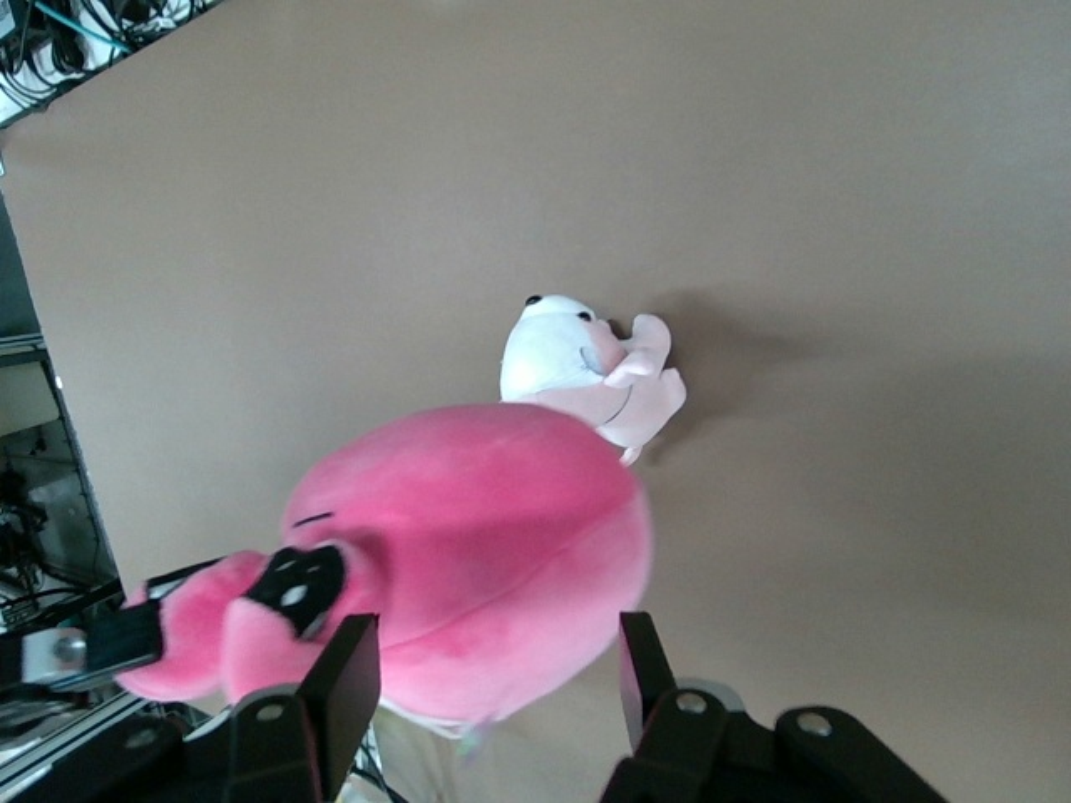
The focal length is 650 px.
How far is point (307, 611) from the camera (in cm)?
22.5
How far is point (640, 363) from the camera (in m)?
0.47
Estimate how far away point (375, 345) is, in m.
0.82
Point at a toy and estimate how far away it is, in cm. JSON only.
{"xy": [487, 554], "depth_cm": 22.5}
